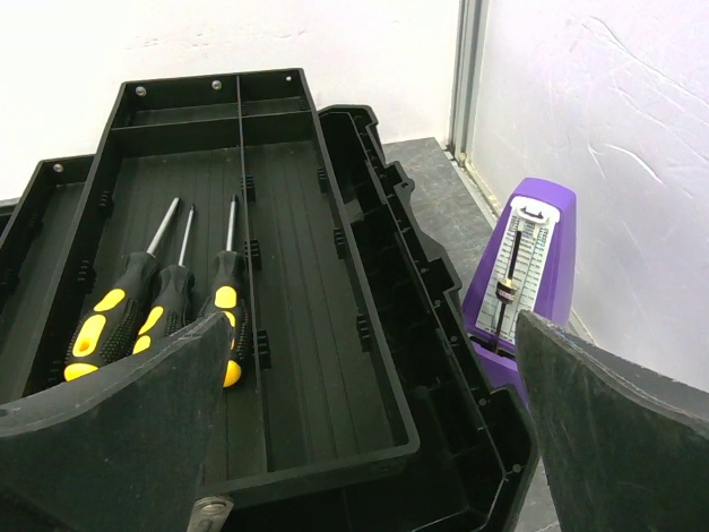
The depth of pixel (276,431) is 8.5 inches.
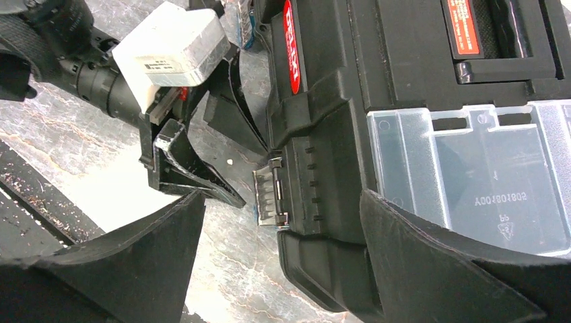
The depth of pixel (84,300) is 2.4 inches.
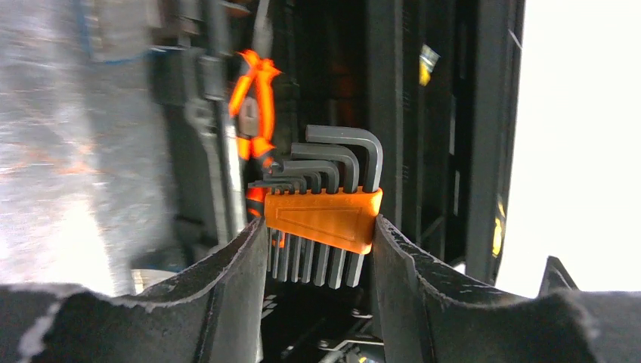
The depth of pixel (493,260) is 13.5 inches.
